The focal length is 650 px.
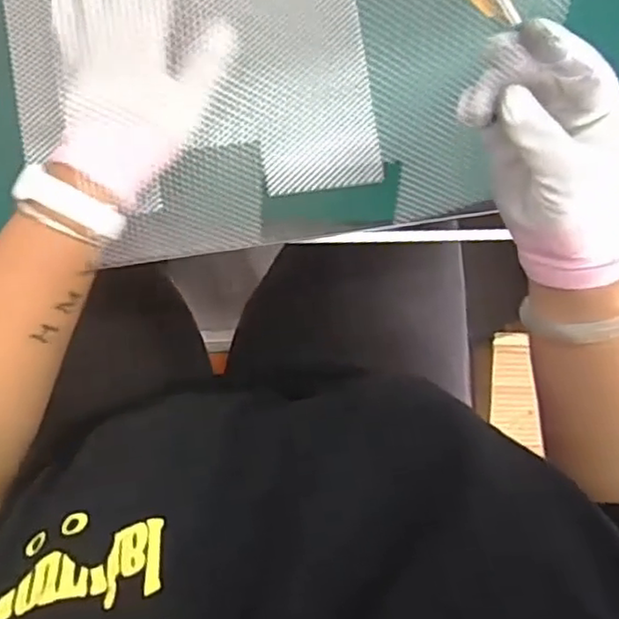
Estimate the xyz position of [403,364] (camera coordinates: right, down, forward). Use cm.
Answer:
(9.1, 5.1, 65.3)

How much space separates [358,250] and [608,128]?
321 millimetres

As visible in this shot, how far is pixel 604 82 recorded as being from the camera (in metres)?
0.327

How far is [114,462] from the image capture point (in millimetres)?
310

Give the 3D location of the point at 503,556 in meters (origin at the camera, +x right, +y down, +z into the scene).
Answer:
(0.075, 0.095, 0.272)

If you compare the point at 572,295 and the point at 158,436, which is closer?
the point at 158,436

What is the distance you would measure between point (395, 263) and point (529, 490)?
1.205ft

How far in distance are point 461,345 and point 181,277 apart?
0.614 m

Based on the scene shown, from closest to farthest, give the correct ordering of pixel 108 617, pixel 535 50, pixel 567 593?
pixel 108 617 → pixel 567 593 → pixel 535 50

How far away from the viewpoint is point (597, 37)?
0.549 metres

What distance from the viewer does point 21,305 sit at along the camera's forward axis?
352 millimetres

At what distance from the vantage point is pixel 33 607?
9.46 inches

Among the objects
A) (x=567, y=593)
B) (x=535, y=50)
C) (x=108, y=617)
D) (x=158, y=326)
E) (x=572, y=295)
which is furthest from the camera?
(x=158, y=326)

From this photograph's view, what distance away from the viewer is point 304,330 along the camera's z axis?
64.9cm

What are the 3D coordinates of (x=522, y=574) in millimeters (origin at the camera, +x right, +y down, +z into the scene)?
(81, 100, 267)

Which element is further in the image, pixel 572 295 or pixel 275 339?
pixel 275 339

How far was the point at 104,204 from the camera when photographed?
0.375m

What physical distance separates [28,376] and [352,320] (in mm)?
351

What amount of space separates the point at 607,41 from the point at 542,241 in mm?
274

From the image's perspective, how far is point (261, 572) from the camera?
252 millimetres

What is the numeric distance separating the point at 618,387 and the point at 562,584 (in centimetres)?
19.7

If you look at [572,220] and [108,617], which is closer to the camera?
[108,617]

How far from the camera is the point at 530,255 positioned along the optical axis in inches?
15.91
